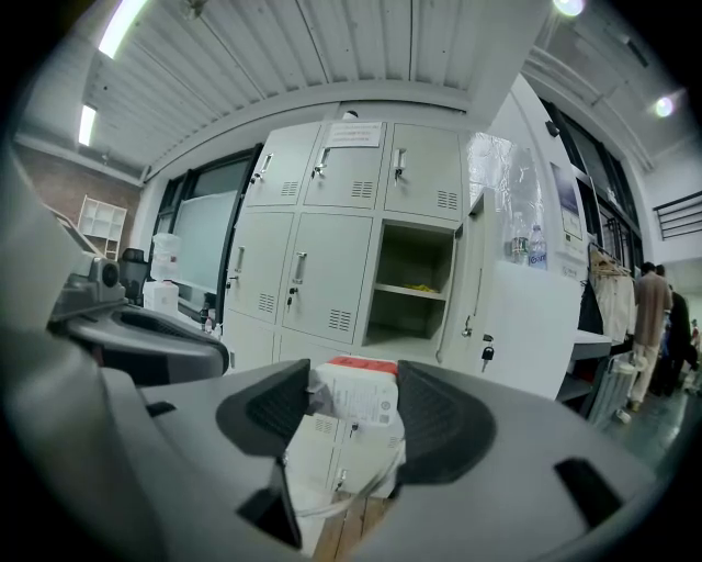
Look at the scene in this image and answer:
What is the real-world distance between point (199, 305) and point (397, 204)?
261.2 cm

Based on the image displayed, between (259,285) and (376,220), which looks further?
(259,285)

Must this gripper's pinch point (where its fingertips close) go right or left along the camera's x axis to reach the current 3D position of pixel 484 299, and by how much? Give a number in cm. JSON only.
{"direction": "right", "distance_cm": 23.2}

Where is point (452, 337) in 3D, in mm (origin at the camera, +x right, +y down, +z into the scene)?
(239, 137, 355)

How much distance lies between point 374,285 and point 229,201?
2280 mm

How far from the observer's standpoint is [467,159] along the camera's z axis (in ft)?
1.540

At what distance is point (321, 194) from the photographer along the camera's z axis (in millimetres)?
562

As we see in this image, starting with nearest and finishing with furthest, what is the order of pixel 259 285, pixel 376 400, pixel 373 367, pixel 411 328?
pixel 376 400 → pixel 373 367 → pixel 259 285 → pixel 411 328

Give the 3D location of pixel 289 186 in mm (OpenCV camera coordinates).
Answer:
(-259, -381, 591)

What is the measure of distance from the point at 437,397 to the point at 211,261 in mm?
2503

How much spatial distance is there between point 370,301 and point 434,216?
34.7 cm

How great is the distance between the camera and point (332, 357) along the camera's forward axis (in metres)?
0.531

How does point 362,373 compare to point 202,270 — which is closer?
point 362,373

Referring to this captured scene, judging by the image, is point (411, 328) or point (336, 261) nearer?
point (336, 261)

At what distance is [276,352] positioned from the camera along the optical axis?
0.573 meters

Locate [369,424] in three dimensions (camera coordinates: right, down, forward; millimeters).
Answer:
(9, 84, 80)

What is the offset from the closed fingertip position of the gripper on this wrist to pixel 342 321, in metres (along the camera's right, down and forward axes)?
(-0.028, 0.078, 0.423)

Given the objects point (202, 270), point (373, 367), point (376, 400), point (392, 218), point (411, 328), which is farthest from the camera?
point (202, 270)

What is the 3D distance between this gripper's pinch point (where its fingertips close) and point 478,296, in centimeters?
29.4

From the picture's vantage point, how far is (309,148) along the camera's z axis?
22.98 inches

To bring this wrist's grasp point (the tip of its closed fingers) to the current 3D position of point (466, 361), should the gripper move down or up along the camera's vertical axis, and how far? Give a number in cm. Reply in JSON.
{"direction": "down", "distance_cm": 10.1}

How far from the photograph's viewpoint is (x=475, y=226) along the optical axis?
32.2 centimetres

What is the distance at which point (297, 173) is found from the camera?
58.7 cm

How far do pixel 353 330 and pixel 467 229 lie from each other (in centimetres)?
43.5

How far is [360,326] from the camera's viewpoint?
519 millimetres

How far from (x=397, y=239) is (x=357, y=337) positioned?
0.494 meters

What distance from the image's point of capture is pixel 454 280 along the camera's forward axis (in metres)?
0.463
